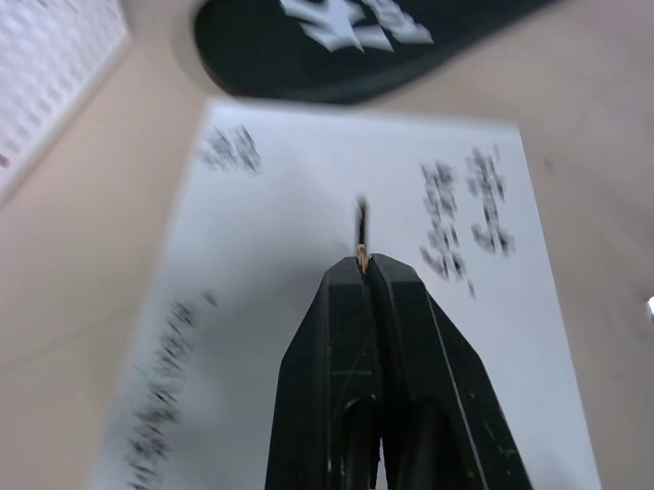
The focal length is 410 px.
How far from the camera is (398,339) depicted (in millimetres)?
64

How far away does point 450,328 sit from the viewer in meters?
0.068

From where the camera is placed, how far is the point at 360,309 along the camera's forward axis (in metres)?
0.069

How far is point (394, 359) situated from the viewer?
0.207 feet

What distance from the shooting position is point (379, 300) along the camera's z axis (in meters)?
0.073

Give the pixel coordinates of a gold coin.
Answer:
(362,252)

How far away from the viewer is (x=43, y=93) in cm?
28.3

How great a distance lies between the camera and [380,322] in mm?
70

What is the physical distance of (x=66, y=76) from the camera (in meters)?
0.294

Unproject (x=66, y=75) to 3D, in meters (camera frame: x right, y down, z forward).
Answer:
(-0.192, -0.127, 0.294)

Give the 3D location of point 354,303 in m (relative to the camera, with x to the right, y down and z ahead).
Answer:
(0.004, 0.010, 0.070)
